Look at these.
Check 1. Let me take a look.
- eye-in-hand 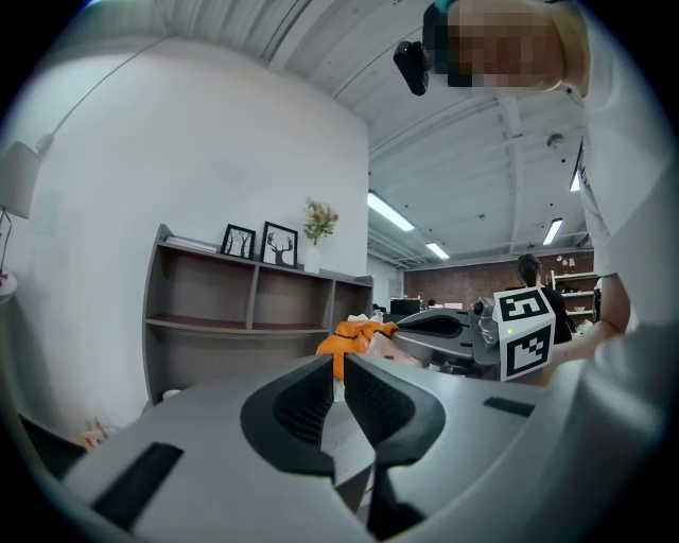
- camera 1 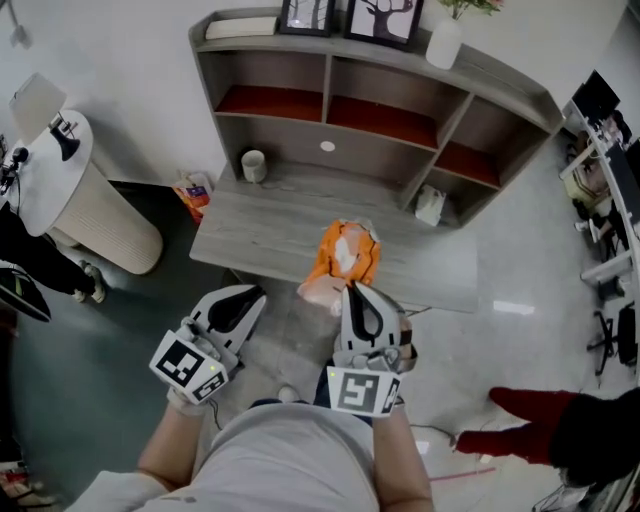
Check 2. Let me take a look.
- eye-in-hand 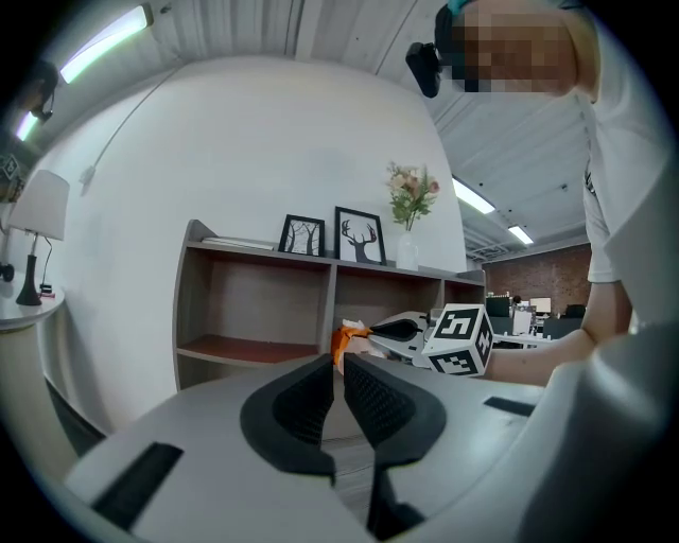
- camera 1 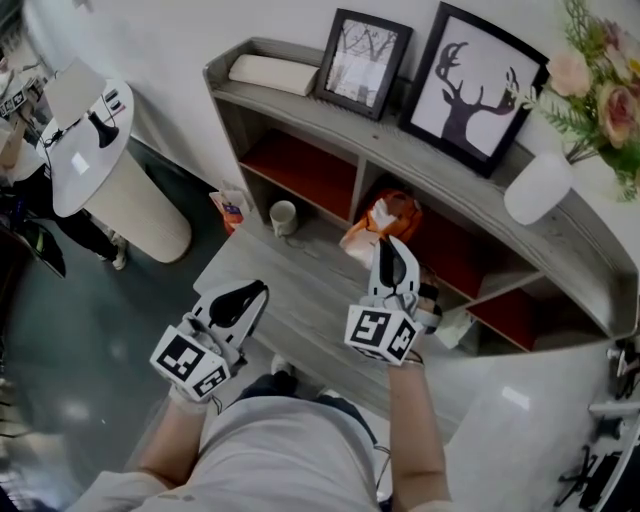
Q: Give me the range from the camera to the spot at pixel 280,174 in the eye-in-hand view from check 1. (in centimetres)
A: Around 69.7 centimeters.
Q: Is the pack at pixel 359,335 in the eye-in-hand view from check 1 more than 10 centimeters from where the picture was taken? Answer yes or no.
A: Yes.
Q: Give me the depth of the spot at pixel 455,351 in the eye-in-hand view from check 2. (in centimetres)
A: Around 15.0 centimeters.
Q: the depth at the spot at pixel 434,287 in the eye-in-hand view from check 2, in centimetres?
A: Around 42.6 centimeters.
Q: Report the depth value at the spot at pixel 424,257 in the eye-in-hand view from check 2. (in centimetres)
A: Around 56.4 centimeters.
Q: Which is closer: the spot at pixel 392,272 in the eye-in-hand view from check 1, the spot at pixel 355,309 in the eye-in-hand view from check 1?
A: The spot at pixel 355,309 in the eye-in-hand view from check 1.
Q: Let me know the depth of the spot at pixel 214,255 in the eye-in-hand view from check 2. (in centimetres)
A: Around 30.7 centimeters.
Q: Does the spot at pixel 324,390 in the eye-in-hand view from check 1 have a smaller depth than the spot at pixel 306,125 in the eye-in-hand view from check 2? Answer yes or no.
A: Yes.
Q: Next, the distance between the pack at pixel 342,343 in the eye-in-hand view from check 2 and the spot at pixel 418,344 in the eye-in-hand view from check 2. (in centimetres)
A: Around 14.2 centimeters.
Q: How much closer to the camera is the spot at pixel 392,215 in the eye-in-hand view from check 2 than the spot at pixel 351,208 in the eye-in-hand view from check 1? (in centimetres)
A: 43.4 centimeters.
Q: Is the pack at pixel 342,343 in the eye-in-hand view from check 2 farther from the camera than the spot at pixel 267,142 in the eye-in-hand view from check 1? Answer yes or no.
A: No.
